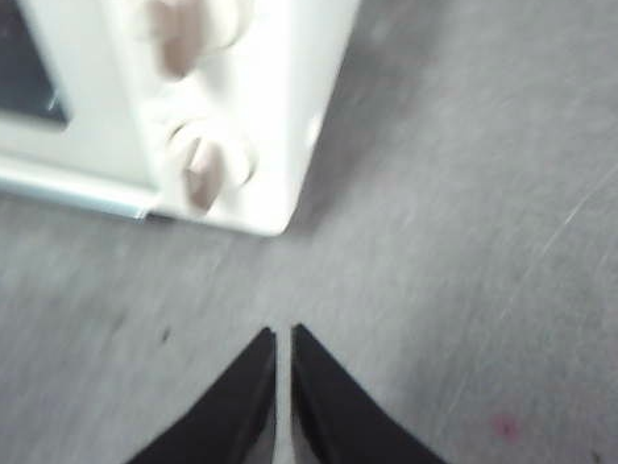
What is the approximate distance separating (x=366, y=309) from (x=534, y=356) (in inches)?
3.09

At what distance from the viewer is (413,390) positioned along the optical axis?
0.895 ft

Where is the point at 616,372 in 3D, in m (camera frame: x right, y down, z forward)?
(0.139, 0.063, 0.282)

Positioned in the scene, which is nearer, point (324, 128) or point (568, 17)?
point (324, 128)

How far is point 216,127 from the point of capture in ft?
0.744

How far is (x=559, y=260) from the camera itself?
0.313 metres

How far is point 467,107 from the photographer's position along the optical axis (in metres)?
0.373

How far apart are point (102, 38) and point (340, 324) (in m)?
0.167

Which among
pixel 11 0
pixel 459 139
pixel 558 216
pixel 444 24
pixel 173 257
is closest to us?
pixel 11 0

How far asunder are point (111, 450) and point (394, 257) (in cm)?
16.1

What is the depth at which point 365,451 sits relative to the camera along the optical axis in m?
0.077

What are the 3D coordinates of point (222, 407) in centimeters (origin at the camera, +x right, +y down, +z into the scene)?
(-1.3, 2.6, 8.7)

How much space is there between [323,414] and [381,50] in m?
0.352

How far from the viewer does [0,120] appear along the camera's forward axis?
0.265 metres

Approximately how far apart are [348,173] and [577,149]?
136 mm

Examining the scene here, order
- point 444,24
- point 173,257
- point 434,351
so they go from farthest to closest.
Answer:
point 444,24
point 173,257
point 434,351

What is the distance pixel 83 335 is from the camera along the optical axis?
0.922ft

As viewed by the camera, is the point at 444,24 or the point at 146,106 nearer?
the point at 146,106

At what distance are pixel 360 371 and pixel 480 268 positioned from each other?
84 millimetres

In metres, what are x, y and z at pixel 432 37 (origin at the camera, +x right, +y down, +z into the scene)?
(0.085, -0.135, 0.410)

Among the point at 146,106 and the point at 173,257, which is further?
the point at 173,257

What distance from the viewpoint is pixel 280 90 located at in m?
0.205

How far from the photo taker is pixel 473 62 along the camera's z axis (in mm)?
397
